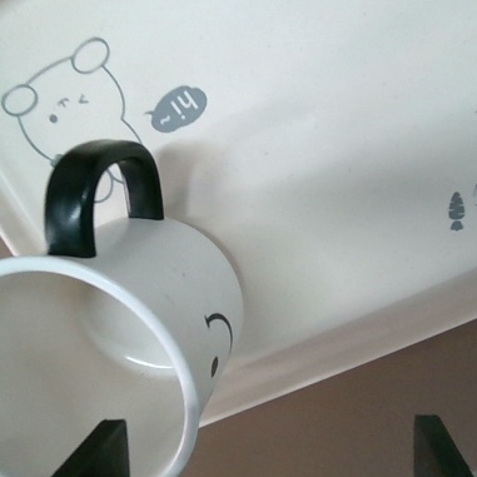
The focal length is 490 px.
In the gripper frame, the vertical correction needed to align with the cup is 1.7 centimetres up.
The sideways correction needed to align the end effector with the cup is 7.9 centimetres left.
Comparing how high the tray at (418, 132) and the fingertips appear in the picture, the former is higher.
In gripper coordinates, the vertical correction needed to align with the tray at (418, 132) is 10.6 centimetres up.
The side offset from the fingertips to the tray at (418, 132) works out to 5.9 centimetres right.
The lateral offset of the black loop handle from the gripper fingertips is 6.3 centimetres left.
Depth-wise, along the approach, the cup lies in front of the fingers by 6.9 centimetres.
